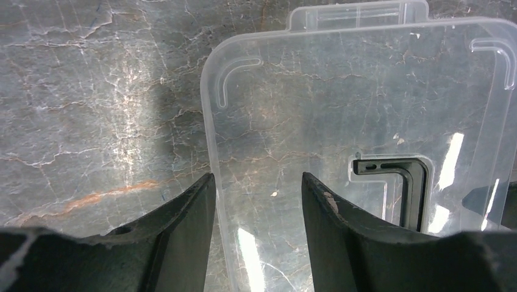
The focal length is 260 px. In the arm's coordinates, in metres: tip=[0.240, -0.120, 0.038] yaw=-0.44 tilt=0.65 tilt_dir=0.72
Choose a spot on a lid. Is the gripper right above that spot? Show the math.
Lid: pixel (377, 82)
Going straight down, the gripper lands at: (246, 161)
Error right in the image ≈ 0.097 m
Error up in the image ≈ 0.050 m
Image right, in the arm's axes = (cos(yaw), sin(yaw)) = (cos(-0.44), sin(-0.44)) = (0.905, -0.426)
Image up, in the arm's axes = (-sin(yaw), cos(yaw)) = (0.426, 0.905)
Move = error right × image right + error up × image up = 0.097 × (0.905, -0.426) + 0.050 × (0.426, 0.905) = (0.109, 0.004) m
Goal = tip + move = (0.240, -0.120) + (0.109, 0.004) = (0.349, -0.116) m
Distance to move = √(0.109² + 0.004²) = 0.109 m
Lined up (within 0.02 m)? 0.109 ≥ 0.02, so no
